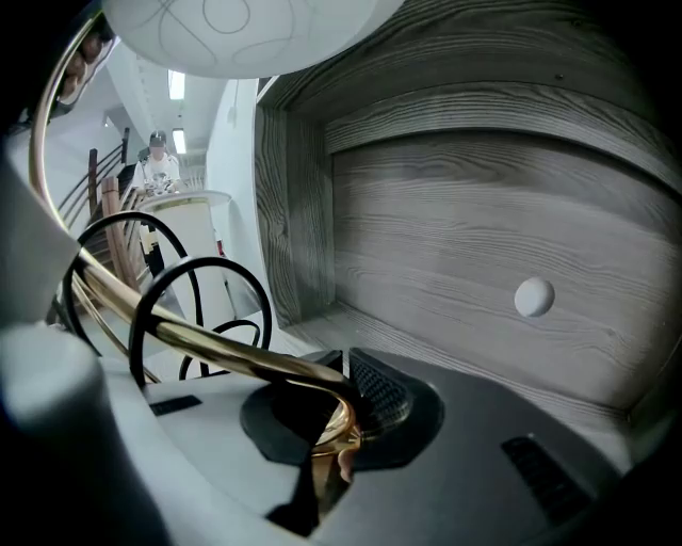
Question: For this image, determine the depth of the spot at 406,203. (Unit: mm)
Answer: 182 mm.

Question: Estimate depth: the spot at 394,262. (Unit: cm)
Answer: 21.6 cm.

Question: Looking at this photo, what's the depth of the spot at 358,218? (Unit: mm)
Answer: 234 mm.

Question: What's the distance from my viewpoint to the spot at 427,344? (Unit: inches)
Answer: 8.1 in.

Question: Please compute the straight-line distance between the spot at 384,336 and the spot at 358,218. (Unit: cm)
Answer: 18.0 cm.

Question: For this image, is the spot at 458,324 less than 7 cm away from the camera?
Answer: No.

